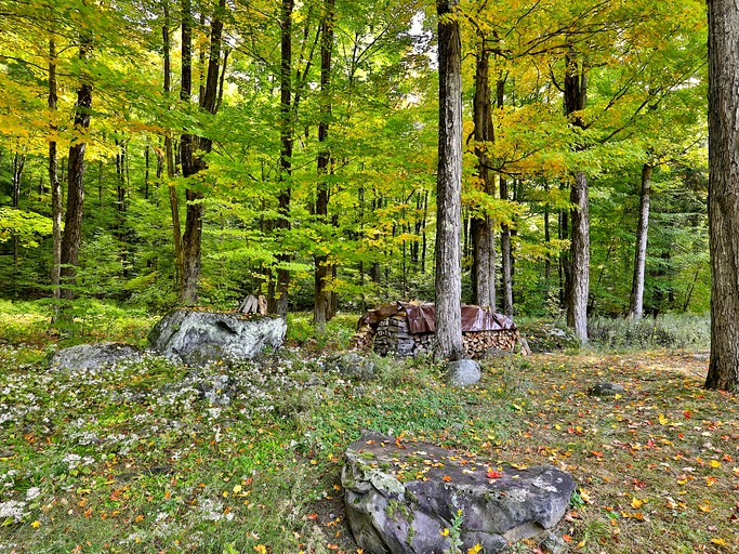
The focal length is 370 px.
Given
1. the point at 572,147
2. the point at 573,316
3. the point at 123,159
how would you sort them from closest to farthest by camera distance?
the point at 572,147, the point at 573,316, the point at 123,159

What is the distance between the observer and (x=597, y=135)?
25.8ft

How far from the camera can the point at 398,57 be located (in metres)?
10.5

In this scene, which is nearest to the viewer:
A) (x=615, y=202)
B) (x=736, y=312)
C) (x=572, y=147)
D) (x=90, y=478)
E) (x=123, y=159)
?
(x=90, y=478)

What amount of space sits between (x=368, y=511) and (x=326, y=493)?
0.61 m

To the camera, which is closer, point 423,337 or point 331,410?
point 331,410

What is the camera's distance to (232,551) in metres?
2.48

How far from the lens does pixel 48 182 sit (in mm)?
20319

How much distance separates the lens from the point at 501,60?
9528mm

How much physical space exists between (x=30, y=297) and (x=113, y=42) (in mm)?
16903

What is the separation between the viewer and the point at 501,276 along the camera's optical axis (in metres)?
16.7

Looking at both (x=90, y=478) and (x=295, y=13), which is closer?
(x=90, y=478)

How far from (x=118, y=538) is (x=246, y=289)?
1510cm

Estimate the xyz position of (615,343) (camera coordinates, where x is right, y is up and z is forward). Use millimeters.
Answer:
(7061, -1918, 10927)

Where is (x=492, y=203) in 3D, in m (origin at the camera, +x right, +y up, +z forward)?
(2.73, 1.62, 8.38)

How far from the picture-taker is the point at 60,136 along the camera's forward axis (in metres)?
6.18

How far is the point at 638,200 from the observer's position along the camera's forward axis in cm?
1525

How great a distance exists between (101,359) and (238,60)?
8917 millimetres

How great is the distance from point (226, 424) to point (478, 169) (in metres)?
8.48

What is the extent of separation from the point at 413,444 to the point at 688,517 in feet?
7.26

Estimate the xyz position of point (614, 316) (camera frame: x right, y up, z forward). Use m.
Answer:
(12.14, -1.97, 18.86)

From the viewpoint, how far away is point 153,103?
18.9ft

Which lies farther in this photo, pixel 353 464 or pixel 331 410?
pixel 331 410
